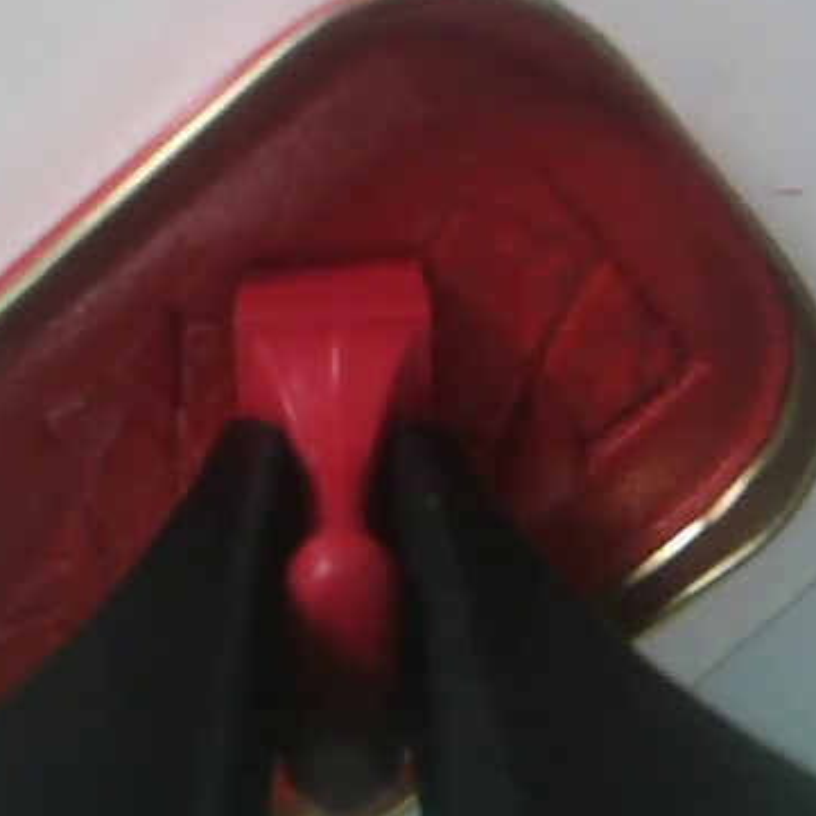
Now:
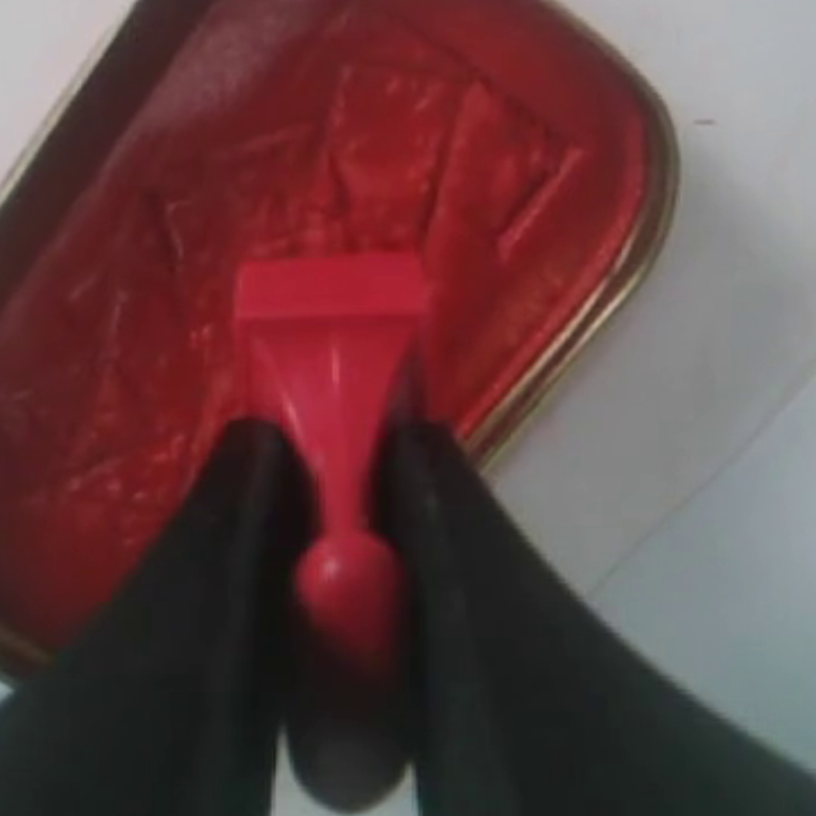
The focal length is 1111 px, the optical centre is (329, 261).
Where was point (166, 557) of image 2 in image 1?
on the gripper
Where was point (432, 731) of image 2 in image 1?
on the gripper
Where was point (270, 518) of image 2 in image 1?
on the gripper
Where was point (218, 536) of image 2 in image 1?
on the gripper
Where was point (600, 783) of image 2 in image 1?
on the gripper
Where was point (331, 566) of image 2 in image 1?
moved
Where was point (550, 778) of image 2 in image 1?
on the gripper
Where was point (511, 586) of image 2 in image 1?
on the gripper
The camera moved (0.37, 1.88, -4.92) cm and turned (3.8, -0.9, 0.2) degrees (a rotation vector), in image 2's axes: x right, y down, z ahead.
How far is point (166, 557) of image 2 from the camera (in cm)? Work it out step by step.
In image 1: it moves with the camera, so can't triangulate
Estimated depth ≈ 9.0 cm
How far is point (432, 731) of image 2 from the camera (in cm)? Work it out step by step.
In image 1: it moves with the camera, so can't triangulate
Estimated depth ≈ 8.8 cm
